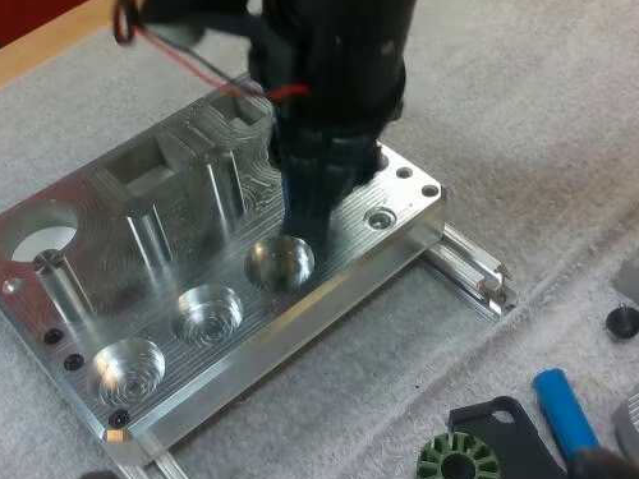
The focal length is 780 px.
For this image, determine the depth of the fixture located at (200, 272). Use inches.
17.0 in.
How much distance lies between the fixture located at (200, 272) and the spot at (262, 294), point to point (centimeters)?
3.9 cm.
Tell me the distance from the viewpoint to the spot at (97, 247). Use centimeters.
44.7 cm.
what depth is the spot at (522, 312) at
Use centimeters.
46.1 cm.
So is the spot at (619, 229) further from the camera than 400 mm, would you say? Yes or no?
Yes.
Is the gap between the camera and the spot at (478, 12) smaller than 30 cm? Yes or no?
No.
